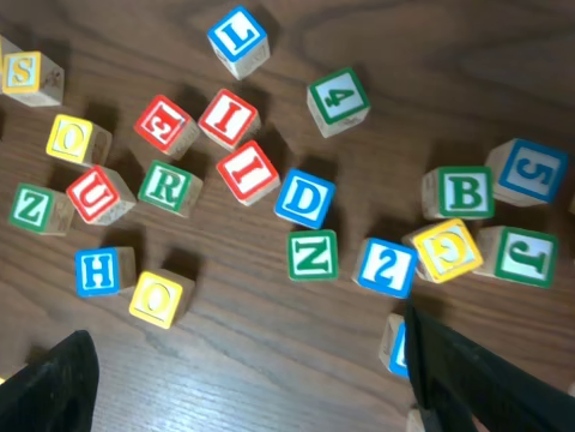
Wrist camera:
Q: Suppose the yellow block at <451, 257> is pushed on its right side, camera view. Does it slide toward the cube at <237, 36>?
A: yes
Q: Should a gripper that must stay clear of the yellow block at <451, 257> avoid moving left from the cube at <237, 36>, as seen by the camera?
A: no
